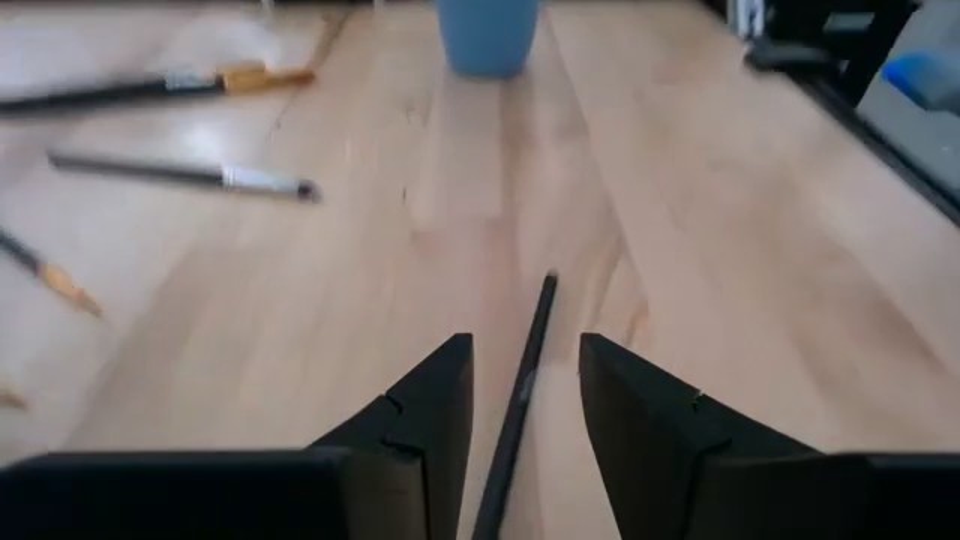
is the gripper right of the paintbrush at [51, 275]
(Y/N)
Y
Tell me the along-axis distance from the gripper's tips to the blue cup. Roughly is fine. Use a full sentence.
Along where the gripper points, the separation between its tips and the blue cup is 24cm.
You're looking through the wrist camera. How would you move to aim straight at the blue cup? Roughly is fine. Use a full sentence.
Lining up the fingers on the blue cup means moving them 1cm to the left and 10cm up.
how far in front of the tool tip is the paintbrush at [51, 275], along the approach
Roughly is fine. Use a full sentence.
Along the tool axis, the paintbrush at [51, 275] sits beyond the tool tip by 8cm.
